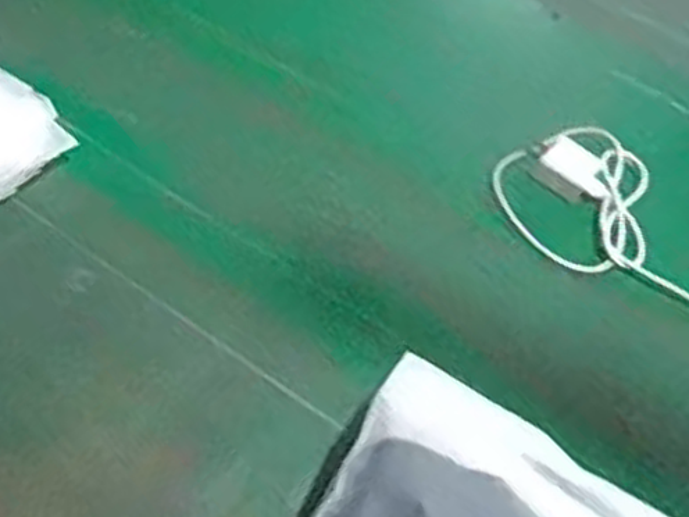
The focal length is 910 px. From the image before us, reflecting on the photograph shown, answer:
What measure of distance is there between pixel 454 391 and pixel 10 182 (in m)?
0.367

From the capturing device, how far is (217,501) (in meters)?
0.612

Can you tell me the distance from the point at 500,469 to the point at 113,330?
0.921ft

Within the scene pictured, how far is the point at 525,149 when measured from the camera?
835 mm

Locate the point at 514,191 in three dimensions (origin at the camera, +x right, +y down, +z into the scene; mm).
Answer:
(138, -58, 819)

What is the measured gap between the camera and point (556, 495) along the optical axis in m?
0.577

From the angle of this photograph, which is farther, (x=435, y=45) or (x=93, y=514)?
(x=435, y=45)

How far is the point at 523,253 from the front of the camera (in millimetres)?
793

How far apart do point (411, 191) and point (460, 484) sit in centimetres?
32.7

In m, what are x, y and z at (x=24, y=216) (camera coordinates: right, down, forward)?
(-0.254, -0.033, 0.695)

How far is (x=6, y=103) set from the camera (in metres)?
0.698

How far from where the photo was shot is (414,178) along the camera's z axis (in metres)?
0.825

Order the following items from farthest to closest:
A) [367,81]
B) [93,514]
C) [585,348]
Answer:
[367,81]
[585,348]
[93,514]

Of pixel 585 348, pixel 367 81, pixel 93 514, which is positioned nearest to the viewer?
pixel 93 514

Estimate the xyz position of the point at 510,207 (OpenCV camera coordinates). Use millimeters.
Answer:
(133, -44, 814)

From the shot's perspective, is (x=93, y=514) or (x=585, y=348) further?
(x=585, y=348)

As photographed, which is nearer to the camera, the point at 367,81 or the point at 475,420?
the point at 475,420

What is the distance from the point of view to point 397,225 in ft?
2.606

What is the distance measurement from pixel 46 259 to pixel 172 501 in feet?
0.700

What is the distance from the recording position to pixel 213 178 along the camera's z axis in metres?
0.783

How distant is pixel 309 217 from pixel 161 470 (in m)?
0.265

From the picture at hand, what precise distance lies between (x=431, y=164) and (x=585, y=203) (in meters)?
0.127

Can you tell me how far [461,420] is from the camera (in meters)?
0.600
